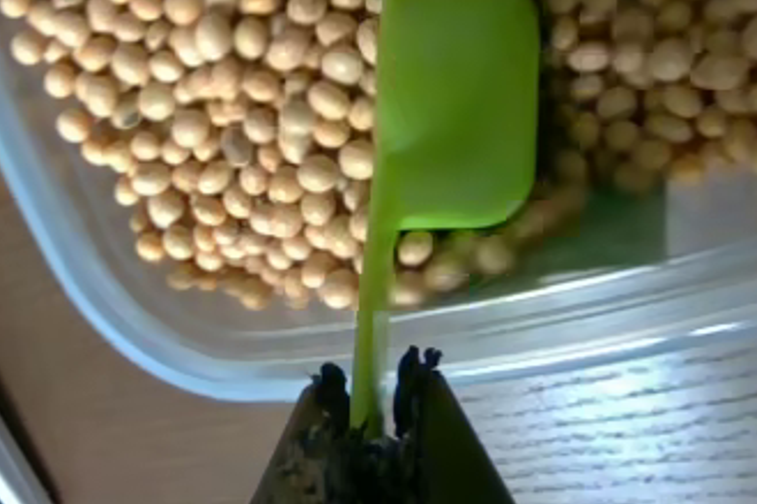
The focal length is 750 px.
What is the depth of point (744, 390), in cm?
17.6
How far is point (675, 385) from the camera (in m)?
0.18
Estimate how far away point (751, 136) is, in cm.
10.8
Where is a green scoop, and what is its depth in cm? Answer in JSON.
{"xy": [454, 100], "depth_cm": 11.1}
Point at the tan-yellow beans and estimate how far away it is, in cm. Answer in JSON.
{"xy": [219, 58], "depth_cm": 13.4}
